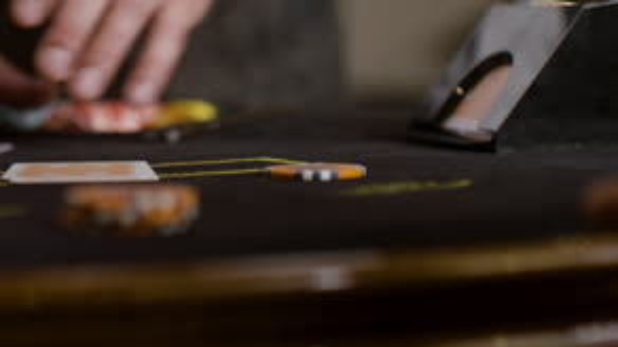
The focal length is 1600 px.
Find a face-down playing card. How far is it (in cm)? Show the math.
Location: (79, 172)
Edges: (3, 174), (155, 172)
Span in the image = √((155 - 3)² + (174 - 172)²) = 152 px
Physical span ≈ 6.4 cm
Distance from the camera = focal length × physical span / span in the image = 1600 × 6.4 / 152 = 67.4 cm
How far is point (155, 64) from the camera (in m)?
0.791
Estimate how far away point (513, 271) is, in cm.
51.9
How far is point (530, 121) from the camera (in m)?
0.733
